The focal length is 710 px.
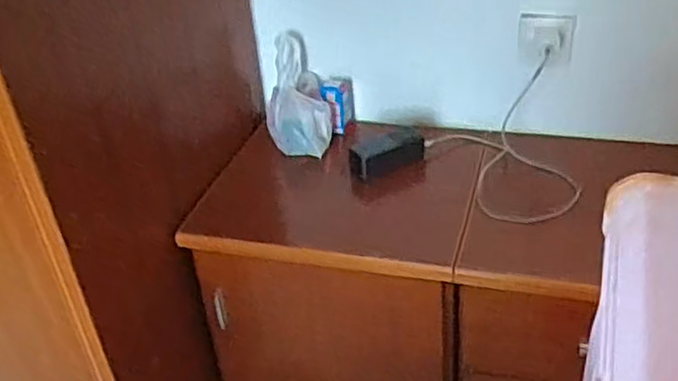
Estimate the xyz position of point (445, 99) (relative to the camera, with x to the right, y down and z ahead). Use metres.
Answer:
(0.208, -0.177, 1.383)

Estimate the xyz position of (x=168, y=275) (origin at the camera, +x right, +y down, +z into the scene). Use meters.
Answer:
(-0.275, 0.136, 1.146)

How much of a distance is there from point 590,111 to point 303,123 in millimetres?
486

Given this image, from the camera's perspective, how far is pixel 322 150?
1250 millimetres

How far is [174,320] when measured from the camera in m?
1.189

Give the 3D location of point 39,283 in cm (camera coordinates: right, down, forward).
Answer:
(-40.3, 12.5, 95.6)

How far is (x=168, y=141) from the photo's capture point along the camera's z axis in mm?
1097

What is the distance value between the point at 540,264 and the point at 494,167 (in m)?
0.174

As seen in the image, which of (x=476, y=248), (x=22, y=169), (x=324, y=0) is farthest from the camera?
(x=324, y=0)

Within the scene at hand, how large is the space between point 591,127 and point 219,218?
0.658 m

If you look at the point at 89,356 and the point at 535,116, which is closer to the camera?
the point at 89,356

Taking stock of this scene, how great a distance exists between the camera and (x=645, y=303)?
0.490 m

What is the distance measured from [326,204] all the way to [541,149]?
410mm

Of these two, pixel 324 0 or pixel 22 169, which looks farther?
pixel 324 0

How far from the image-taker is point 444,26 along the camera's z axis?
134.7 cm

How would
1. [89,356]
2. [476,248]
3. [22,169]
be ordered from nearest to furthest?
[22,169] → [89,356] → [476,248]

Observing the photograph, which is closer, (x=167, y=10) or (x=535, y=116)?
(x=167, y=10)

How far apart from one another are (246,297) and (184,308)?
11.4 centimetres

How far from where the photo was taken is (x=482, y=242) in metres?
1.145

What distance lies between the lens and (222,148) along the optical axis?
48.63 inches

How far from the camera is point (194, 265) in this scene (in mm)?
1153

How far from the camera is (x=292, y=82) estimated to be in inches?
50.56

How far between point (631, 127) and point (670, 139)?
0.217 ft
